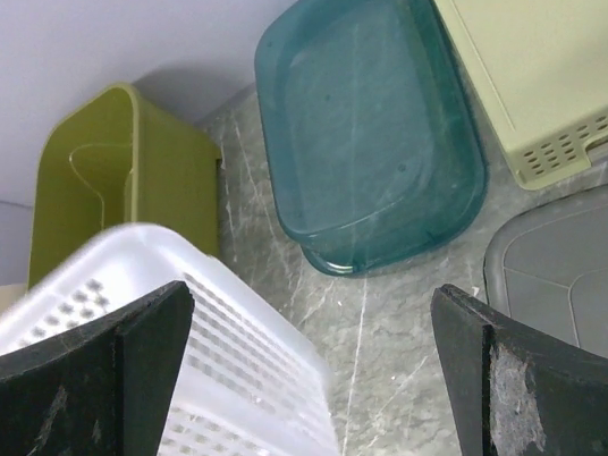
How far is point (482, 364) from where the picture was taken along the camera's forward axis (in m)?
0.103

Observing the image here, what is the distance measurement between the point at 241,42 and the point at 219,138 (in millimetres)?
159

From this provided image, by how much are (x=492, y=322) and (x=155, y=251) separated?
0.742 feet

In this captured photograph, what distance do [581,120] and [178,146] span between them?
497mm

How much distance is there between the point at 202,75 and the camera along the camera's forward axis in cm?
69.5

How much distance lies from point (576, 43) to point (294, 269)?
1.290ft

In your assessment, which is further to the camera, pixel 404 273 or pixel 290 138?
pixel 290 138

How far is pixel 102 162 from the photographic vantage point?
0.789 m

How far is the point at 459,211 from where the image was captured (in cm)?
46.2

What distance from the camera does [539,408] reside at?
0.251ft

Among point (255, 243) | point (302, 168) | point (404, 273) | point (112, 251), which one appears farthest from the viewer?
point (255, 243)

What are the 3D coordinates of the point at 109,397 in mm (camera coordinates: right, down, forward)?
(-40, 35, 92)

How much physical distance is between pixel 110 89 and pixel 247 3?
8.94 inches

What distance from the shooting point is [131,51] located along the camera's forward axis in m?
0.632

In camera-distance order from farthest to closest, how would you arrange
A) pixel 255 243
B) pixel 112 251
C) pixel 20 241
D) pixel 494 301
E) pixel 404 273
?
pixel 20 241
pixel 255 243
pixel 404 273
pixel 494 301
pixel 112 251

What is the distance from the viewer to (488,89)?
38.5cm

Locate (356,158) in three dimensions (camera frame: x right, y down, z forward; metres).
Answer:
(0.066, -0.087, 0.558)

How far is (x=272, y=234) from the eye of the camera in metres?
0.626

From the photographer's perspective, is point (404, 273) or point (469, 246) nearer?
point (469, 246)

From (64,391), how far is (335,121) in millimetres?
548

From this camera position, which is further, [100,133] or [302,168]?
[100,133]

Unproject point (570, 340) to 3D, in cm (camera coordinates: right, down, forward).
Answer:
(20.6, 8.7, 33.0)

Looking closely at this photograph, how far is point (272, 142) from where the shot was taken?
0.568 metres
